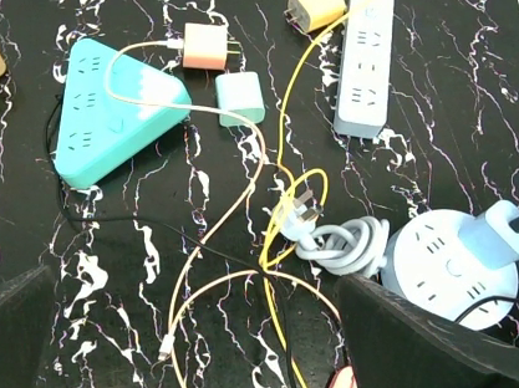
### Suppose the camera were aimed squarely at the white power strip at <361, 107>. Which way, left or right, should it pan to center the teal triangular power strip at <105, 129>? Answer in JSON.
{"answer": "left"}

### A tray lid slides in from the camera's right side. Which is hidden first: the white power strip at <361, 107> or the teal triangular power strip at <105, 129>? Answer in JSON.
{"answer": "the white power strip"}

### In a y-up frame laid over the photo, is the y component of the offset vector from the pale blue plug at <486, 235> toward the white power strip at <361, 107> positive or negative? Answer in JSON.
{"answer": "positive"}

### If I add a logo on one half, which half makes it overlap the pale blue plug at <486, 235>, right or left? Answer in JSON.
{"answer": "right"}

